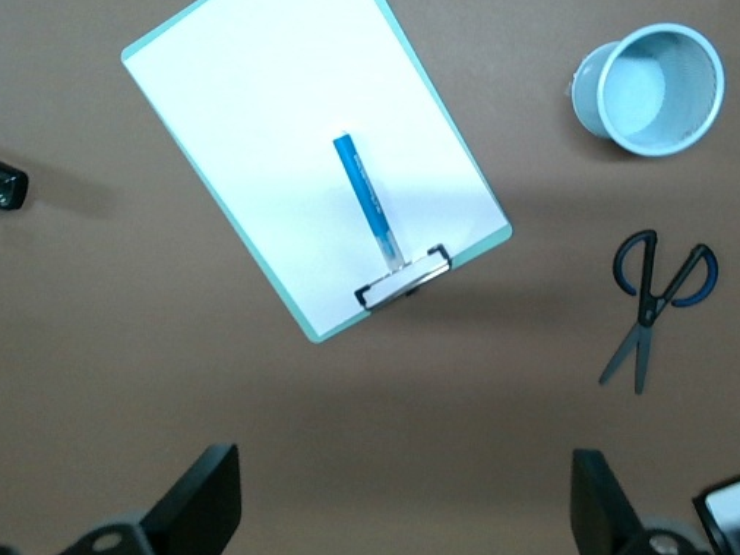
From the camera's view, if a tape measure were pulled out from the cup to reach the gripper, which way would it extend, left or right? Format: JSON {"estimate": "left"}
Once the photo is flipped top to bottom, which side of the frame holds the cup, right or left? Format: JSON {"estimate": "right"}
